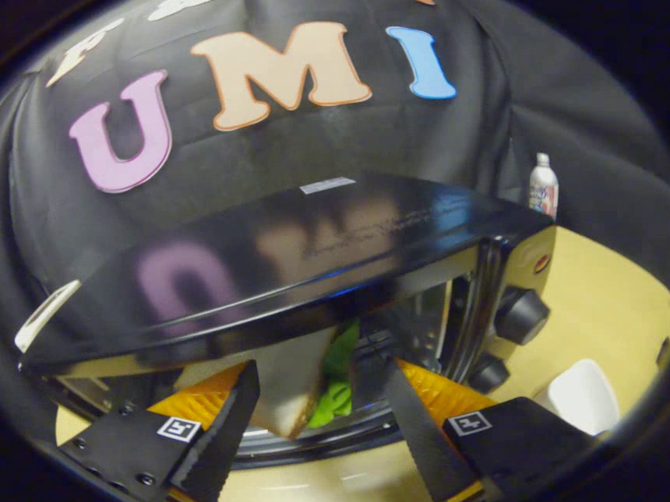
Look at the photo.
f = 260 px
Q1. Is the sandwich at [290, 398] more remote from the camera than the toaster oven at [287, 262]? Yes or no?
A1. Yes

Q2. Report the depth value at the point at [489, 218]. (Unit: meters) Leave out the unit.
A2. 0.10

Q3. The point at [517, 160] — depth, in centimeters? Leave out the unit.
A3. 68

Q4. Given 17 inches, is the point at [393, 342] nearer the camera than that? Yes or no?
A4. Yes

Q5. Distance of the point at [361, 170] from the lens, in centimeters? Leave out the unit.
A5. 55

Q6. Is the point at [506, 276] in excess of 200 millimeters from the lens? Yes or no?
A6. No

